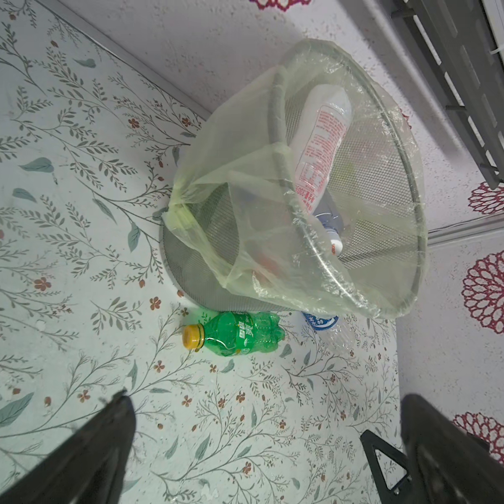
Operator: Please report the distance between the fingertips and the yellow cap near (192, 331). Tell me briefly.
Robot: Something like 30.4 cm.
Operator: Up or down, going by the wrist camera, to point the end effector at the white bottle near (327, 114)? Answer in a sentence.
Robot: It has to go up to point at the white bottle near (327, 114).
Operator: Tell me the sideways distance I'd have to cover to line up with the white bottle near (327, 114). Tell me briefly.
Robot: Around 5.7 cm to the right.
Operator: How far forward must the end effector still travel before its fingertips draw level with the white bottle near (327, 114)? Tell me briefly.
Robot: 27.8 cm or so.
